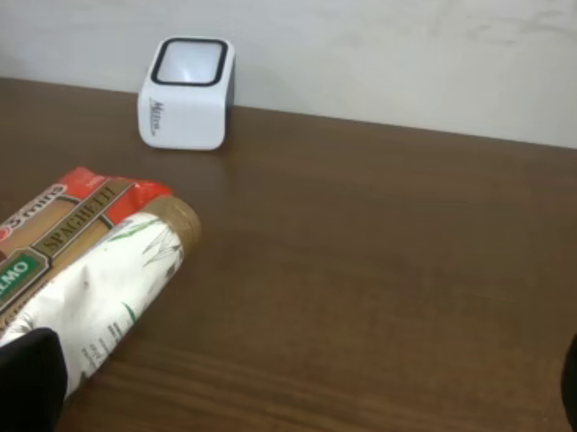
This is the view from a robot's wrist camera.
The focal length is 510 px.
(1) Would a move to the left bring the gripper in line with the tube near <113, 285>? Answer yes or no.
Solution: Yes.
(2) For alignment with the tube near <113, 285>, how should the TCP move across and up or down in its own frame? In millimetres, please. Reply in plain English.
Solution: The in-plane displacement from the gripper axis to the tube near <113, 285> amounts to 118 mm left and 115 mm down.
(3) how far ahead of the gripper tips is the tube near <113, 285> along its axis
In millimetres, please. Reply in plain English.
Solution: To be level with the tube near <113, 285>, the gripper must still advance 173 mm.
